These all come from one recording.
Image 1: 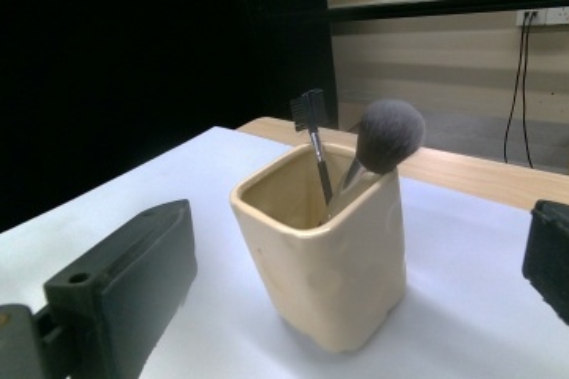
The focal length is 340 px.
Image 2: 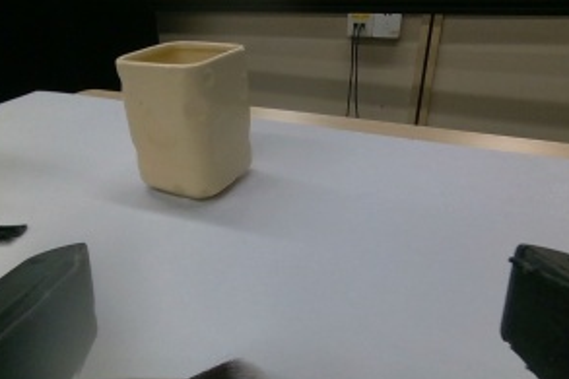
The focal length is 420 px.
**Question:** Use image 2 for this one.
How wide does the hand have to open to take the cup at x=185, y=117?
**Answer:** I'd estimate 9.6 cm.

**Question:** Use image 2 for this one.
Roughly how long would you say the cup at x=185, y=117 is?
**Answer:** Maybe 13.6 cm.

